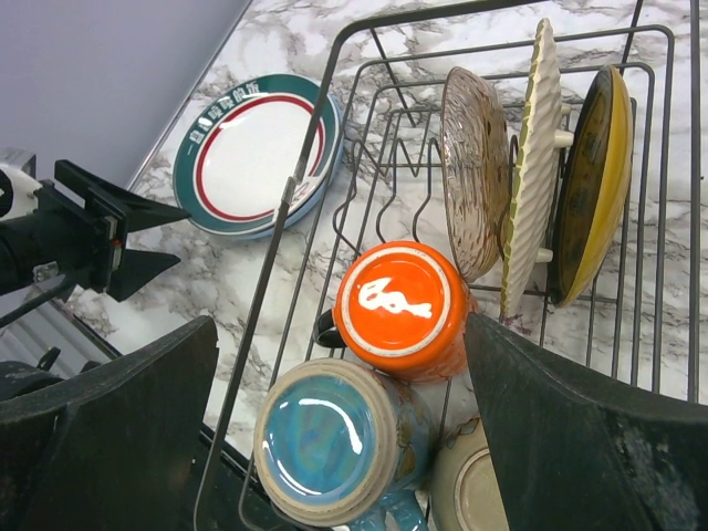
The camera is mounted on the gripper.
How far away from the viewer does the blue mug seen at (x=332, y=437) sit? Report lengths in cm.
22.3 cm
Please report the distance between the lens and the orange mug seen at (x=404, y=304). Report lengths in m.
0.264 m
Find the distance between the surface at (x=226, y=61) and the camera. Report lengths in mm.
612 mm
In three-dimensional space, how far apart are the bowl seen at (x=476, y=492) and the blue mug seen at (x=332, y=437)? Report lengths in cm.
8.7 cm
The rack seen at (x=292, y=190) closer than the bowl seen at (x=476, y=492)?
no
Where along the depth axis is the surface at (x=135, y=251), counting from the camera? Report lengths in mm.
444 mm
